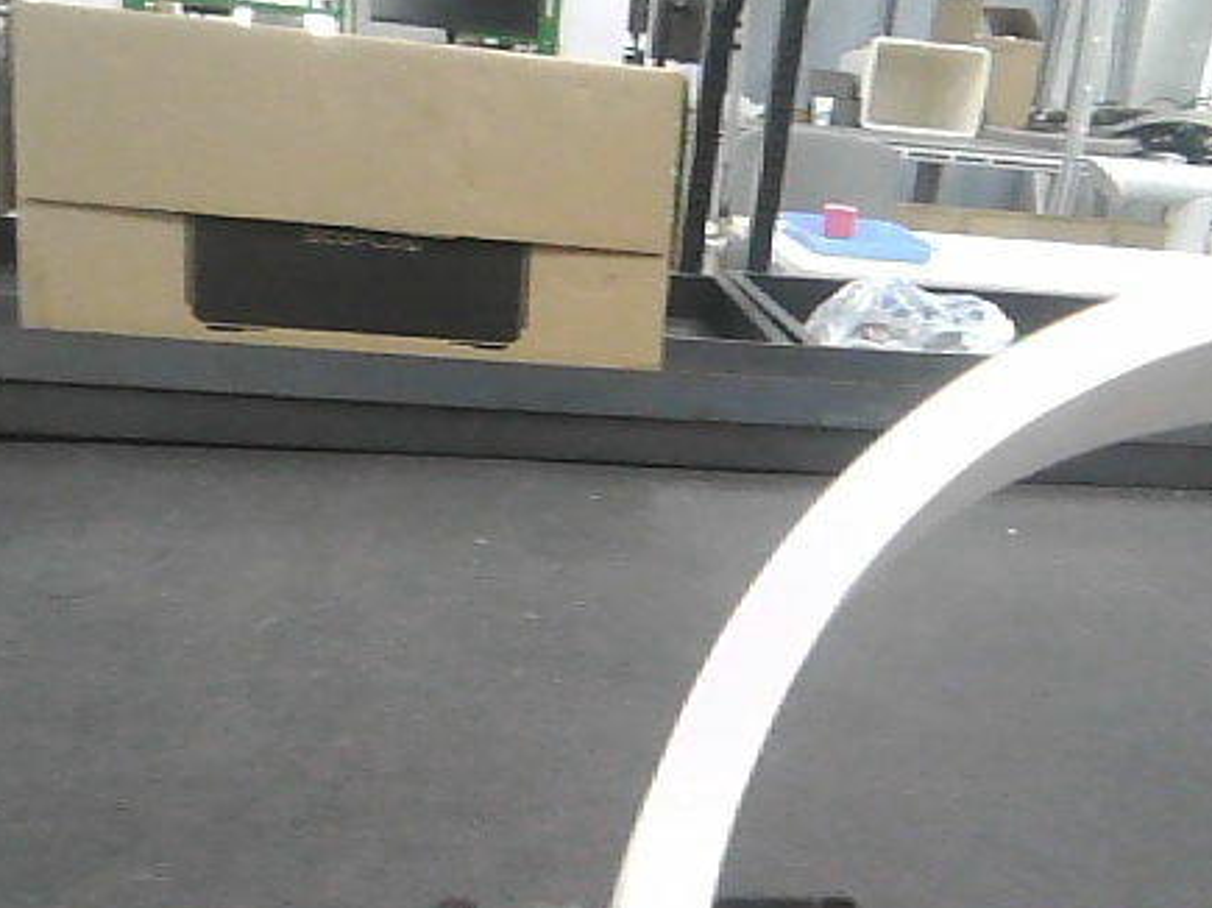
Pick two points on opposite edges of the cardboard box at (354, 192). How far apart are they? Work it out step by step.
Physical span ~ 44.8 cm
Opposite edges: (18, 163), (670, 221)
Span in pixels = sqrt((670 - 18)**2 + (221 - 163)**2) = 655 px
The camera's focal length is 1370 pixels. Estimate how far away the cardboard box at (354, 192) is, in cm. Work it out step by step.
Distance from the camera = focal length * physical span / span in pixels = 1370 * 44.8 / 655 = 93.7 cm
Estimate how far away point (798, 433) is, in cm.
107.1
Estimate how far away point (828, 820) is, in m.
0.632
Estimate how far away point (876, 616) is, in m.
0.847
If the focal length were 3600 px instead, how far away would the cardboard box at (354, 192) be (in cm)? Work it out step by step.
Distance from the camera = focal length * physical span / span in pixels = 3600 * 44.8 / 655 = 246.2 cm
